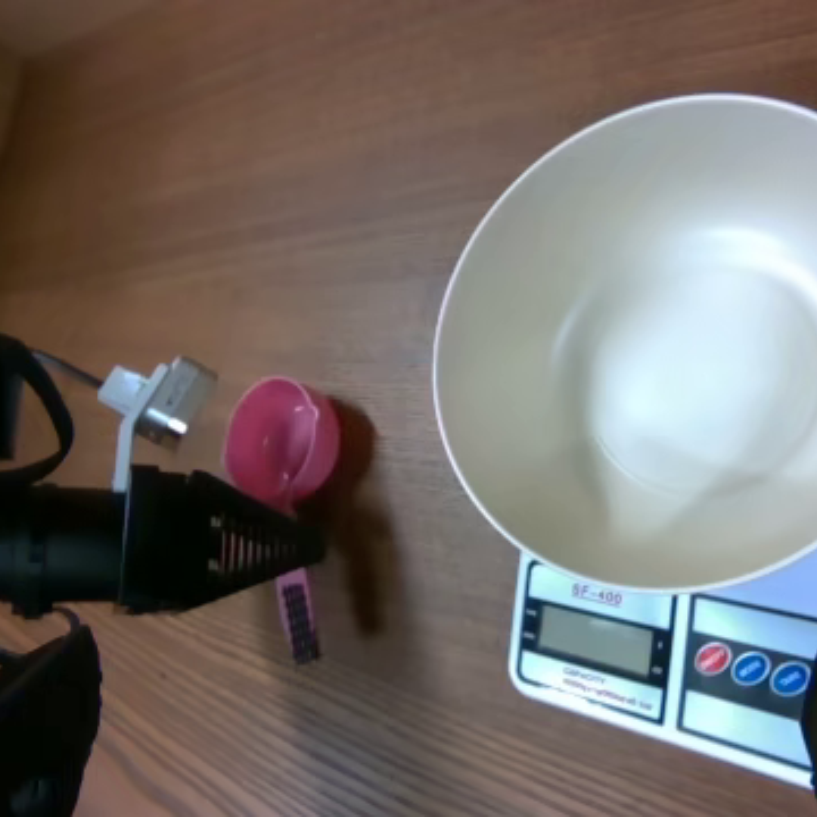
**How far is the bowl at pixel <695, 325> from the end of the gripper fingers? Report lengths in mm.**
Around 239 mm

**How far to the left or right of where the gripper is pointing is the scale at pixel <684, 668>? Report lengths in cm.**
Right 9.1 cm

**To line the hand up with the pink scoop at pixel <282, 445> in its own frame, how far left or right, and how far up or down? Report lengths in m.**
Left 0.104 m; down 0.132 m

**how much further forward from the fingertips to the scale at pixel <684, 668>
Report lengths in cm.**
Around 15.2 cm

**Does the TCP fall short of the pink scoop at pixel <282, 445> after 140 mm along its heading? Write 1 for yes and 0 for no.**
1

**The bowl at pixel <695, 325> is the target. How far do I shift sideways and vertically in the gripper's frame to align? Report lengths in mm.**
Right 98 mm; down 23 mm

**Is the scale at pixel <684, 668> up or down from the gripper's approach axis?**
Down

